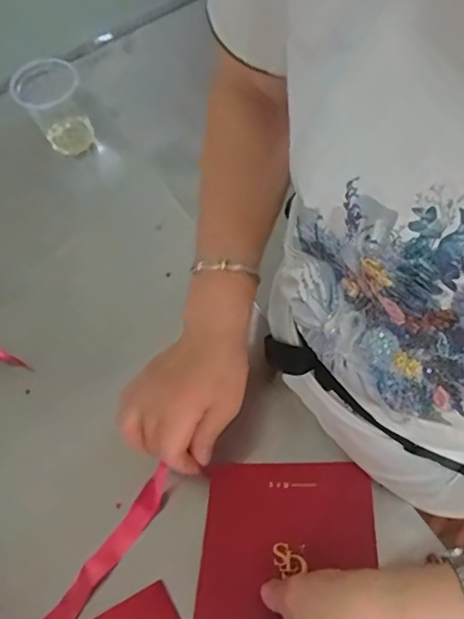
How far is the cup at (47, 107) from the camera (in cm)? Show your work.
Edge pixels: (26, 64), (92, 146)
Real size ≈ 12.0 cm
Apparent size = √((92 - 26)² + (146 - 64)²) = 105 px
Focal length ≈ 500 px
Distance = focal length · real size / apparent size = 500 · 12.0 / 105 = 57.1 cm
